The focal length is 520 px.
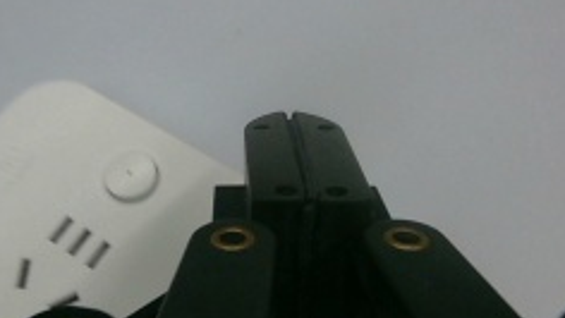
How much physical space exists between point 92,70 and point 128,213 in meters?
0.082

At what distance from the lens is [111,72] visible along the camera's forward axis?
0.194 m

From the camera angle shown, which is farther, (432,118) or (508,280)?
(432,118)

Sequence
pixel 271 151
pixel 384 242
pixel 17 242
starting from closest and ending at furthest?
1. pixel 384 242
2. pixel 271 151
3. pixel 17 242

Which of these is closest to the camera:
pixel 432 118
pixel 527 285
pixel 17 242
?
pixel 17 242

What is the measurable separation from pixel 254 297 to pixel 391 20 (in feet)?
0.555

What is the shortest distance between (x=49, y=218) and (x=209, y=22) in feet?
0.347

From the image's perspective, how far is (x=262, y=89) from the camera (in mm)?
193

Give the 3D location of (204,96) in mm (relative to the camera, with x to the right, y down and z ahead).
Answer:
(-29, -23, 190)

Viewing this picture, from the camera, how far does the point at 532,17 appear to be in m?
0.213

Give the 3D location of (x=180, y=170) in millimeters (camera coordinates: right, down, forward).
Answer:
(-28, 3, 143)

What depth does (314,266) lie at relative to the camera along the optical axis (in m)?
0.086

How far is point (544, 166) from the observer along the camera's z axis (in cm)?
18.2

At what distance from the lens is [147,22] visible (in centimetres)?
20.6

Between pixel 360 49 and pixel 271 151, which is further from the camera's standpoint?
pixel 360 49

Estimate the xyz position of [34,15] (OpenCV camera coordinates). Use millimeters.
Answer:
(-100, -58, 206)

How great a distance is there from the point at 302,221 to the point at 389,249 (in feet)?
0.052

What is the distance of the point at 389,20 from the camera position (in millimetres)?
210

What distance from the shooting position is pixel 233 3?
21.2cm

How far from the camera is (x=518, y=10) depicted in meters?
0.215

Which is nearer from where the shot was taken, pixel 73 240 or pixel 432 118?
pixel 73 240

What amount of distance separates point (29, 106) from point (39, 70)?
1.99 inches

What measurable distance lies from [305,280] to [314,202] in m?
0.013
